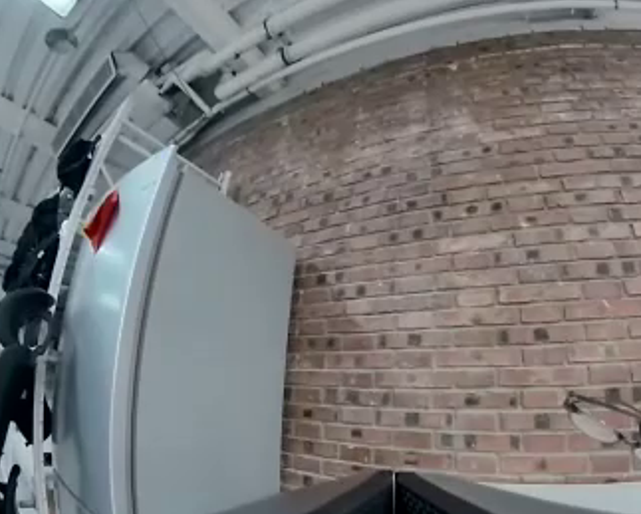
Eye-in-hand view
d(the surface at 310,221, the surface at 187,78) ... 1.2 m
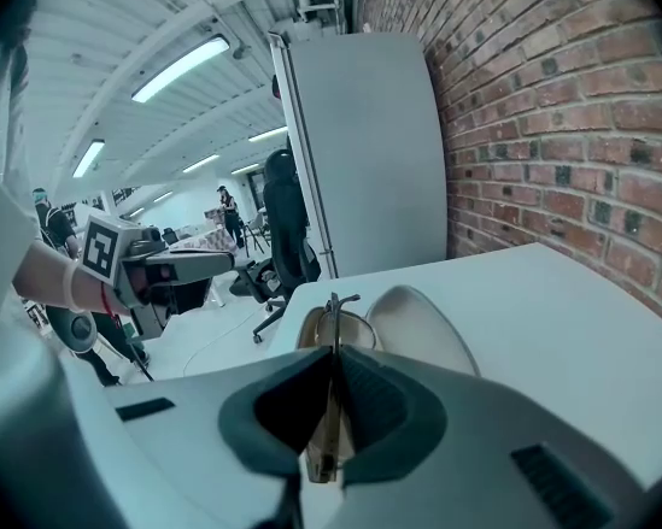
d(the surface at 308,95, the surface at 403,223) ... 0.6 m
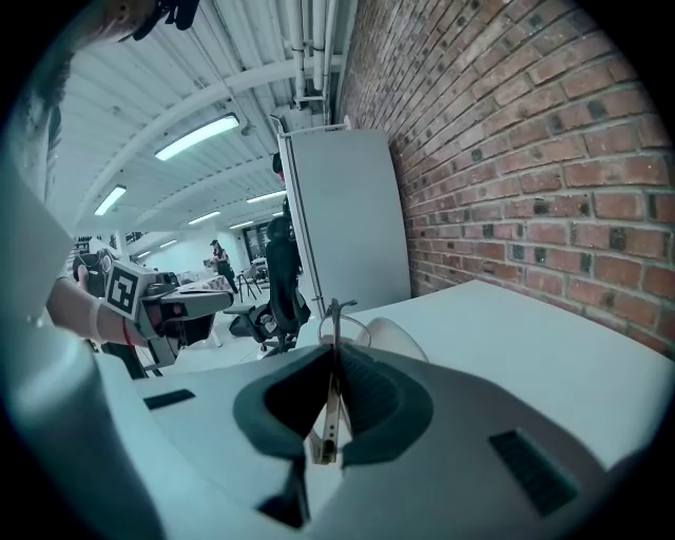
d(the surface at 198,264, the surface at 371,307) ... 4.9 m
